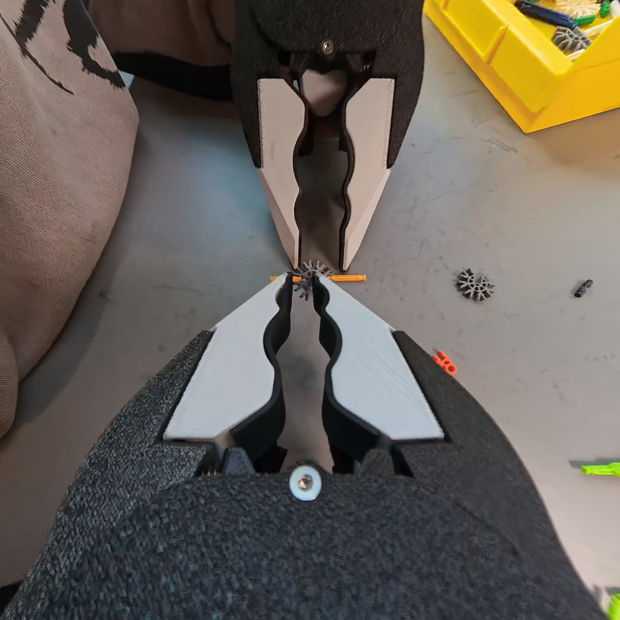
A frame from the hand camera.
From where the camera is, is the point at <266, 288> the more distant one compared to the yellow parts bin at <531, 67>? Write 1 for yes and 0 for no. 0
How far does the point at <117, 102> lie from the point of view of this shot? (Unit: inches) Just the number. 7.7
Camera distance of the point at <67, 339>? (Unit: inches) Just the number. 6.9
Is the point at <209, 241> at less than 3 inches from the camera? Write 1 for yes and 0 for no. 0
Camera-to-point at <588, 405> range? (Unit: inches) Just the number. 6.2
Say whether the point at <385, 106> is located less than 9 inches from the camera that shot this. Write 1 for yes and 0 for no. 1
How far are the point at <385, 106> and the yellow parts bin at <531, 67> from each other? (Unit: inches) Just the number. 5.3
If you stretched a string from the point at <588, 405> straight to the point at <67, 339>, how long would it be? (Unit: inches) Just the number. 12.5
